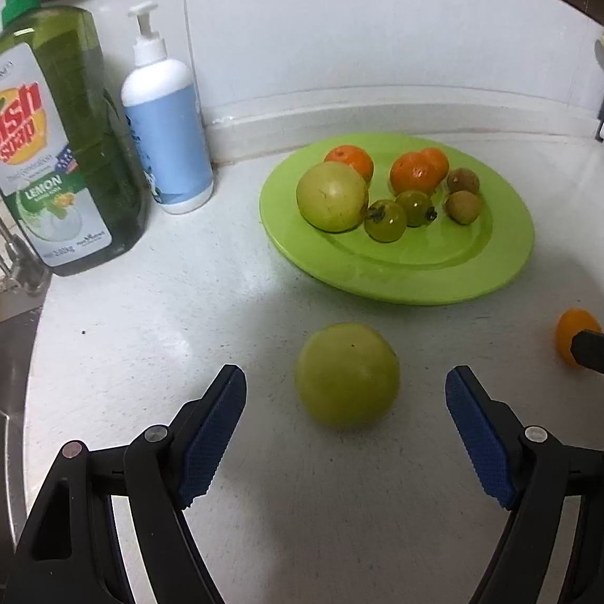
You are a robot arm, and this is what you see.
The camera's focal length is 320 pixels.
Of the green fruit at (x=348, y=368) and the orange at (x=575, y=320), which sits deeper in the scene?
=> the orange
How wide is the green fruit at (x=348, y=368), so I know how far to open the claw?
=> 4.5 cm
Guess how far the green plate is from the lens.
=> 21.4 cm
